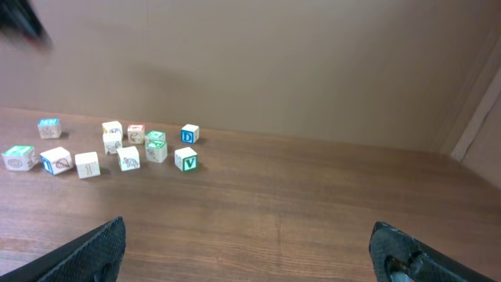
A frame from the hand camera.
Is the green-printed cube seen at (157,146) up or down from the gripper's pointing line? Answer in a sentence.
In the end effector's frame, pointing straight at the green-printed cube seen at (157,146) requires the gripper to move down.
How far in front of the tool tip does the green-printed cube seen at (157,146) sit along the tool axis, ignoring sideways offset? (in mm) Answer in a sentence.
Ignoring sideways offset, the green-printed cube seen at (157,146) is ahead of the fingertips along the approach axis by 336 millimeters.
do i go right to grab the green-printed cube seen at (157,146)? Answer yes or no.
No
